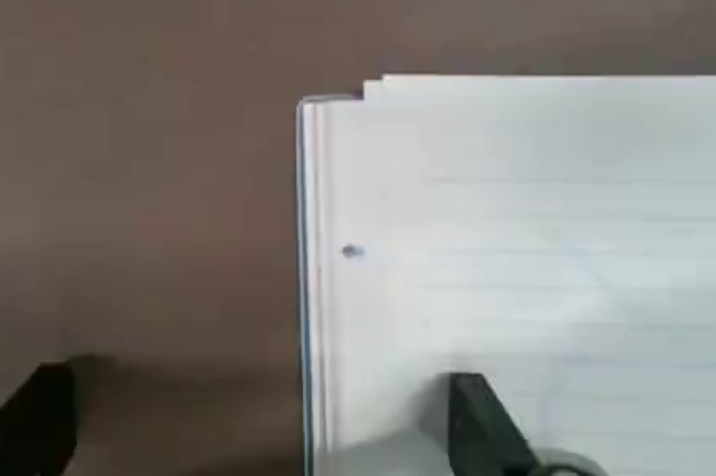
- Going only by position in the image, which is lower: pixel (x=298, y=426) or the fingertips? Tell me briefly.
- Pixel (x=298, y=426) is lower in the image.
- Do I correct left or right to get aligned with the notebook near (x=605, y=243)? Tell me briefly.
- Compared with the jaws, the notebook near (x=605, y=243) is off to the right.
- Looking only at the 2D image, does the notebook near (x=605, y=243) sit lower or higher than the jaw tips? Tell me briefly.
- The notebook near (x=605, y=243) is higher in the 2D image.
